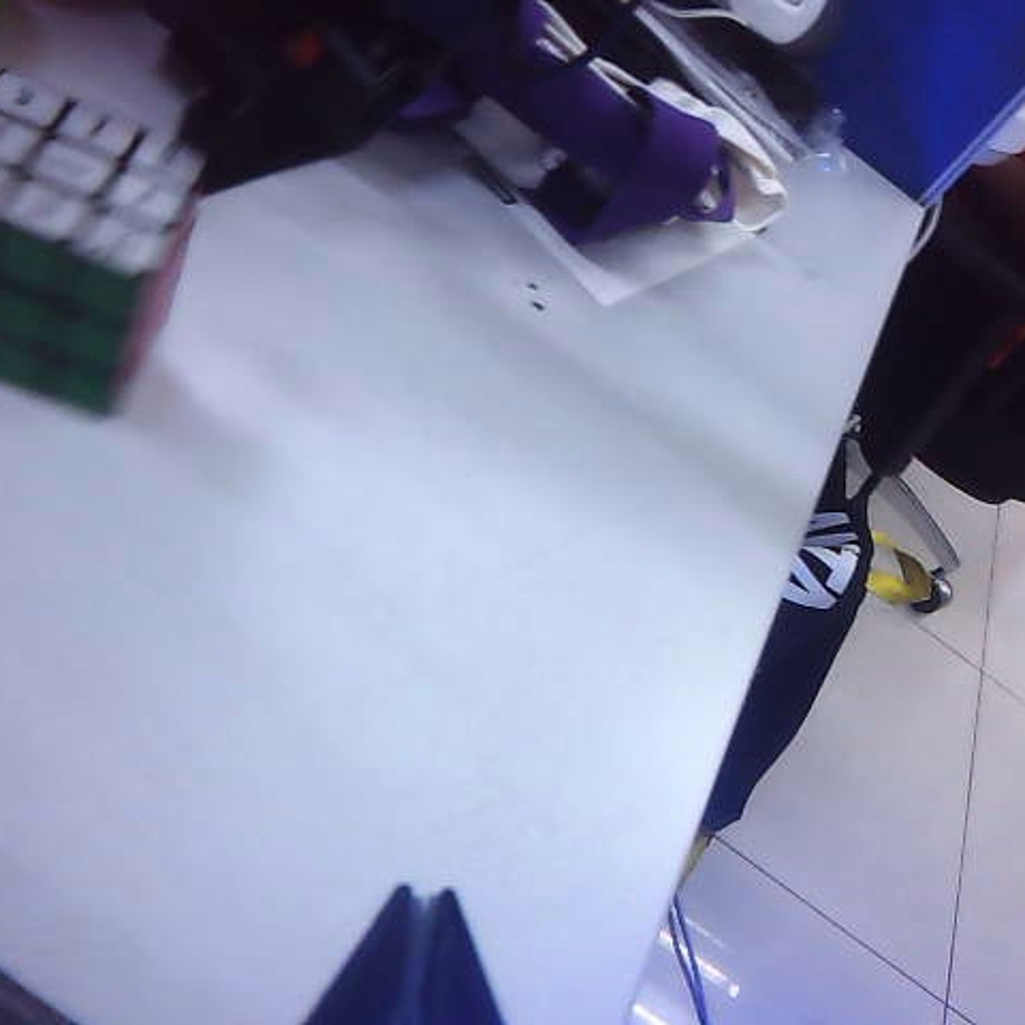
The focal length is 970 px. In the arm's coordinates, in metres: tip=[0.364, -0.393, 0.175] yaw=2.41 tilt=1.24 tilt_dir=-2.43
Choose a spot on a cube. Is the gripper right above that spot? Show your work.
Cube: pixel (52, 203)
Where the gripper would land: below the image
Offset right in the image ~ -0.087 m
Offset up in the image ~ 0.176 m
Image right, in the arm's axes = (cos(yaw), sin(yaw)) = (cos(2.41), sin(2.41)) = (-0.744, 0.668)
Image up, in the arm's axes = (-sin(yaw), cos(yaw)) = (-0.668, -0.744)
Move = offset right * image right + offset up * image up = -0.087 * (-0.744, 0.668) + 0.176 * (-0.668, -0.744) = (-0.053, -0.189) m
Target = tip + move = (0.364, -0.393) + (-0.053, -0.189) = (0.311, -0.582) m
Length of the move = sqrt((-0.053)**2 + (-0.189)**2) = 0.196 m
Lined up (within 0.02 m)? 0.196 >= 0.02, so no
